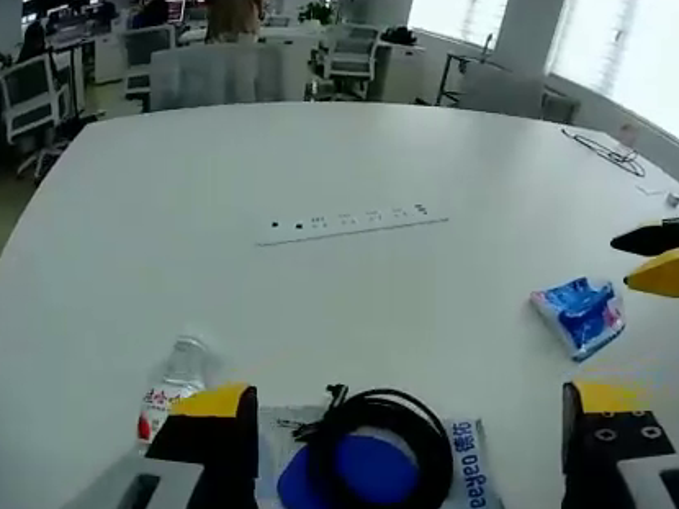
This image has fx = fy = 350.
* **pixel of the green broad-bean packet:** green broad-bean packet not visible
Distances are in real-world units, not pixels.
* **line length the spot at pixel column 395, row 18 to the spot at pixel column 370, row 99:** 184 cm
* **pixel of the white table:** column 416, row 159
* **the blue packet located at column 476, row 488 z-depth:** 20 cm
* **depth to the spot at pixel column 249, row 297:** 36 cm
* **blue tissue pack pixel:** column 581, row 311
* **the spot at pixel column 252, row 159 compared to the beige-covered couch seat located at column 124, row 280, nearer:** no beige-covered couch seat in this image
